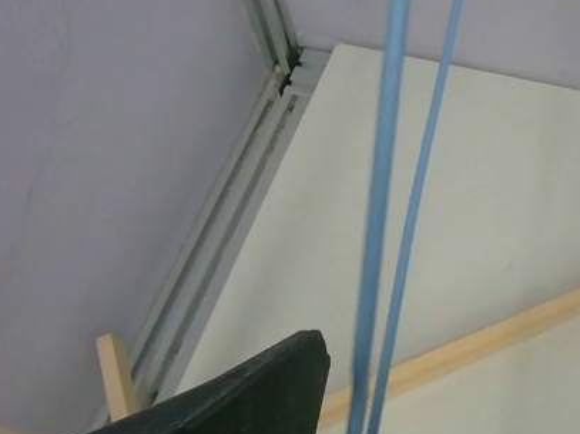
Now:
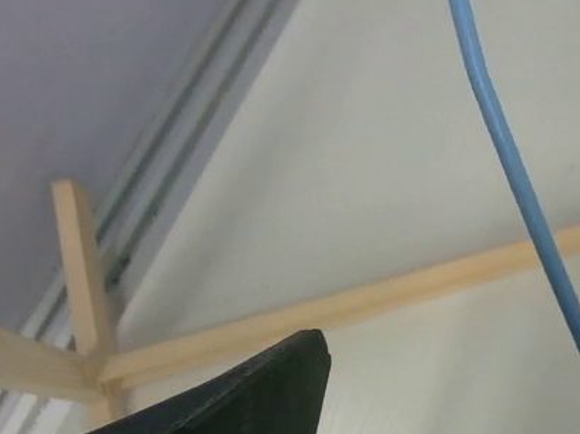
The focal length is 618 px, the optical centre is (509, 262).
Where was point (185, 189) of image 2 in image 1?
[199, 328]
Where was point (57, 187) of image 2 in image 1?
[100, 340]
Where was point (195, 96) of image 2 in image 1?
[202, 252]
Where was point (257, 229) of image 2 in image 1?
hidden
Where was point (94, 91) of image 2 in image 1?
[124, 261]
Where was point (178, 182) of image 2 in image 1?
[193, 323]
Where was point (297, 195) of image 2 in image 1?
[289, 321]
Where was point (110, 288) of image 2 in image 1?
hidden
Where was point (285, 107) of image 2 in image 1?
[274, 251]
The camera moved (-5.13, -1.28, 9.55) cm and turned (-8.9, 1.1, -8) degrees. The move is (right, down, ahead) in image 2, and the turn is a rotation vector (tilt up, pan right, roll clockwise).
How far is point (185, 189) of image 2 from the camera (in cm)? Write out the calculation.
In image 1: (199, 328)
Lens distortion: small
Corrected for the turn = (199, 328) rotated by (8.9, -1.1, 8) degrees = (184, 187)
Disparity in y = 187 - 189 = -2 px, too small to triangulate
Depth: about 42.9 cm
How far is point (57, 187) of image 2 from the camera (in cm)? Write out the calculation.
In image 1: (100, 340)
Lens distortion: too large to triangulate
Depth: about 39.3 cm
